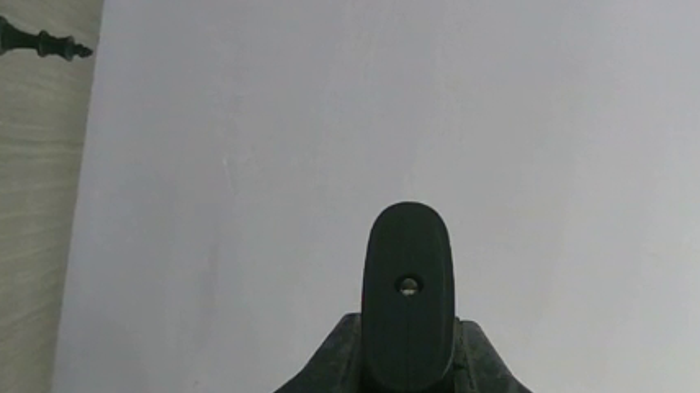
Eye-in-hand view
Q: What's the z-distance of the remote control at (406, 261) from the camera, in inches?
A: 4.5 inches.
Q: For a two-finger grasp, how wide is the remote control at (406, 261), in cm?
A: 1.4 centimeters.
